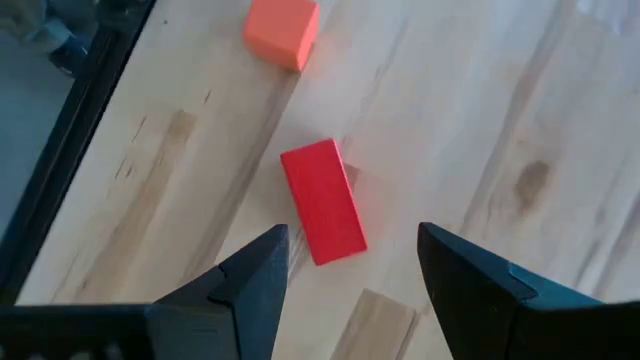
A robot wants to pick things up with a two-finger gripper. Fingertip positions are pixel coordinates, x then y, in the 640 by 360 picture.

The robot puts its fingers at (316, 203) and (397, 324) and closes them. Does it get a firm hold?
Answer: No

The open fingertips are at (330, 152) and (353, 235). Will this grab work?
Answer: No

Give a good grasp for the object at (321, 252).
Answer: [[280, 213], [366, 185]]

